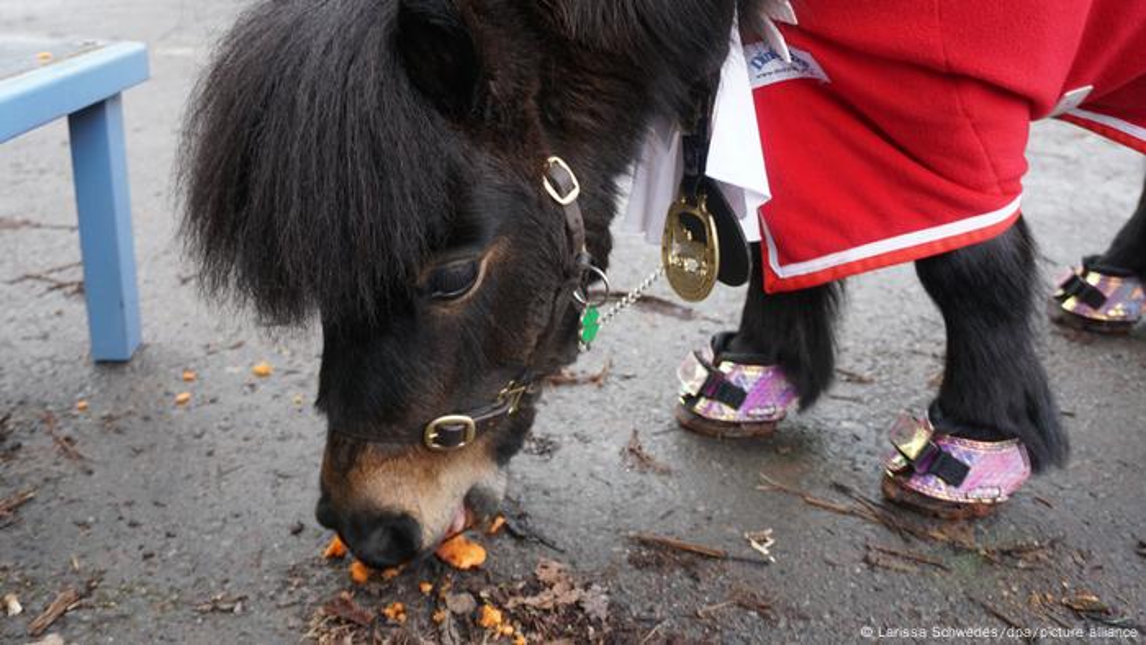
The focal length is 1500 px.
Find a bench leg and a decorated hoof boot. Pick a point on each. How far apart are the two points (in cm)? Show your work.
Bench leg: at (107, 230), depth ≈ 116.5 cm
Decorated hoof boot: at (951, 472), depth ≈ 99.4 cm
Gap in the image plane ≈ 63.6 cm
Depth gap = 116.5 − 99.4 = 17.1 cm
Straight-line distance = √(gap in the image plane² + depth gap²) = √(63.6² + 17.1²) = 65.9 cm
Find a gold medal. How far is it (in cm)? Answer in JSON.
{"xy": [691, 249], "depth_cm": 94.4}
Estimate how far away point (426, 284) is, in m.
0.794
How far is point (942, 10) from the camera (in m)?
0.848
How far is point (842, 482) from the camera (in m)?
1.056
